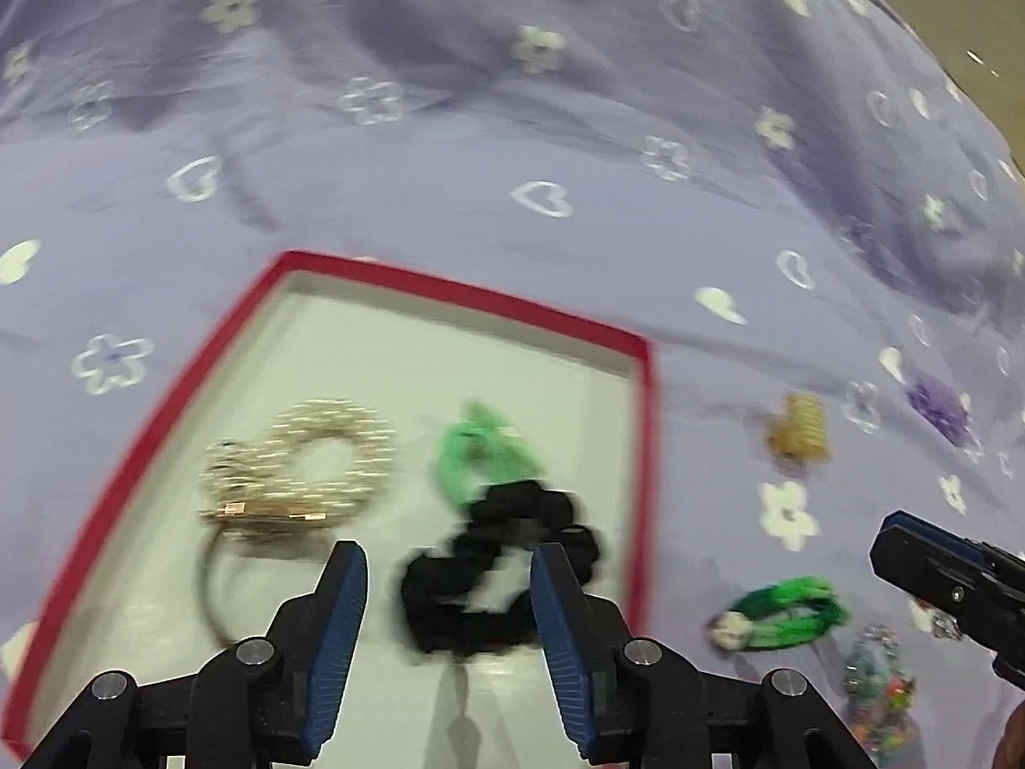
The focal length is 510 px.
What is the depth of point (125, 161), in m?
0.277
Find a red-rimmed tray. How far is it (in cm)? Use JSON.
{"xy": [472, 293], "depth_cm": 26.2}
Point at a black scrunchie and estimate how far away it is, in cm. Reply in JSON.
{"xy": [505, 570], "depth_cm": 18.6}
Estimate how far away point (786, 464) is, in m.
0.247
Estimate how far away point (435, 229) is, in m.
0.295
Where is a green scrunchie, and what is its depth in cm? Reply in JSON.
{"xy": [480, 451], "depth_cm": 22.2}
